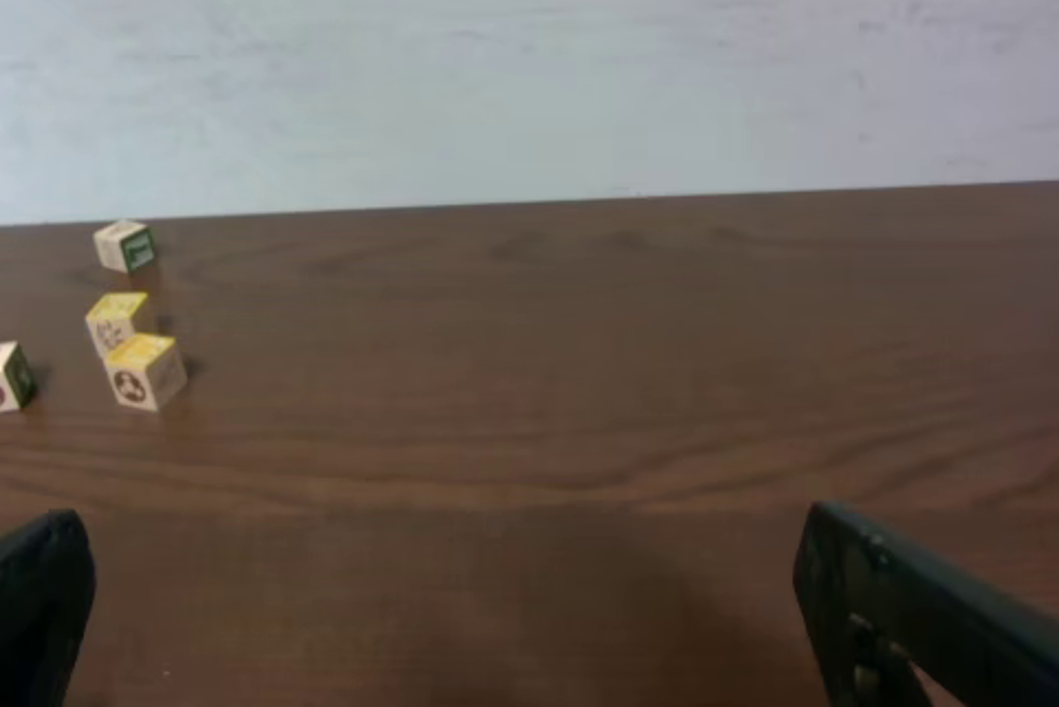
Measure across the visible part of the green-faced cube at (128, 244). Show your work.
True span ≈ 4.0 cm
Edges: (99, 256), (150, 236)
Span in pixels = √((150 - 99)² + (256 - 236)²) = 55 px
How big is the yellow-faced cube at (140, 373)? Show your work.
True span ≈ 4.0 cm
Edges: (111, 384), (182, 360)
Span in pixels = √((182 - 111)² + (384 - 360)²) = 75 px
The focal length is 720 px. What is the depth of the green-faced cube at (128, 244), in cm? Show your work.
Distance from the camera = focal length · true span / span in pixels = 720 · 4.0 / 55 = 52.4 cm
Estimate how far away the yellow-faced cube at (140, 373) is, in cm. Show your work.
Distance from the camera = focal length · true span / span in pixels = 720 · 4.0 / 75 = 38.4 cm
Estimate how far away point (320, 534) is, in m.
0.318
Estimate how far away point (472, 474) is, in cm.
34.3
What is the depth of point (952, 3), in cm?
50.9
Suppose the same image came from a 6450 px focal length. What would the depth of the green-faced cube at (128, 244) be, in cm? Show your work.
Distance from the camera = focal length · true span / span in pixels = 6450 · 4.0 / 55 = 469.1 cm
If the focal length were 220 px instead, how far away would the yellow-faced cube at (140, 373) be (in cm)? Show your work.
Distance from the camera = focal length · true span / span in pixels = 220 · 4.0 / 75 = 11.7 cm
